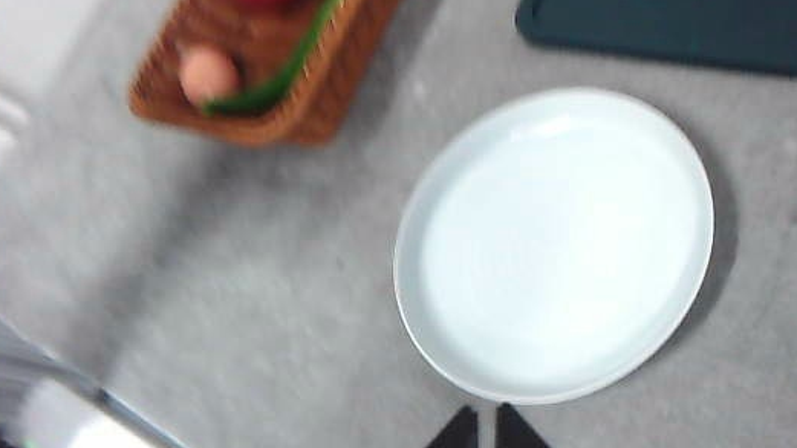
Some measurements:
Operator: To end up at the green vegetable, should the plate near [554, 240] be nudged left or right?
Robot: left
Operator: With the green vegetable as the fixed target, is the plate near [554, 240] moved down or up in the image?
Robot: up
